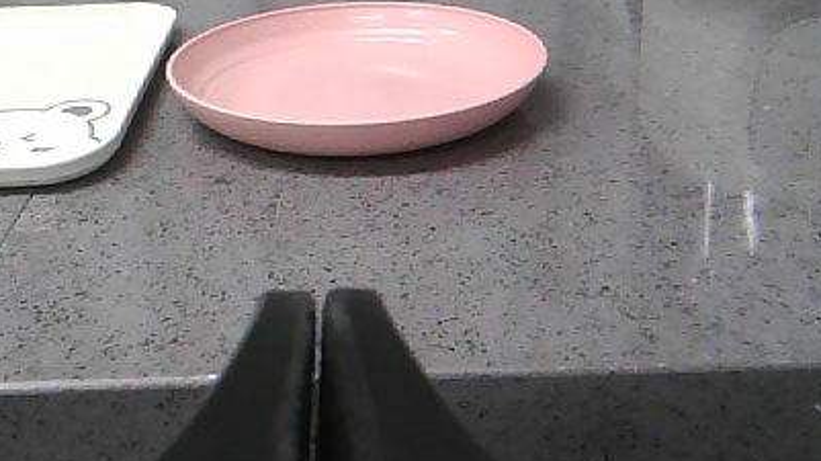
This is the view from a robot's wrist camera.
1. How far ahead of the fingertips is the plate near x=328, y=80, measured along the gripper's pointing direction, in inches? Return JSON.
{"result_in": 16.9}
